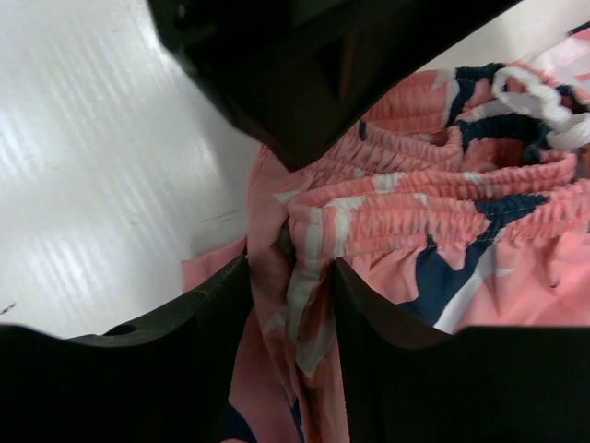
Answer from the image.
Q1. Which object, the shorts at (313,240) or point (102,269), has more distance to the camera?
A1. Point (102,269).

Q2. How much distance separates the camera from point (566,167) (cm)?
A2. 13.1 centimetres.

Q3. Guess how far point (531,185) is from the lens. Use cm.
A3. 13.5 centimetres.

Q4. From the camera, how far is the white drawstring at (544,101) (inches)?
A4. 5.3 inches.

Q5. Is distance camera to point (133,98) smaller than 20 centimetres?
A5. Yes.

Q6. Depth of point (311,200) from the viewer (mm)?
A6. 130 millimetres.

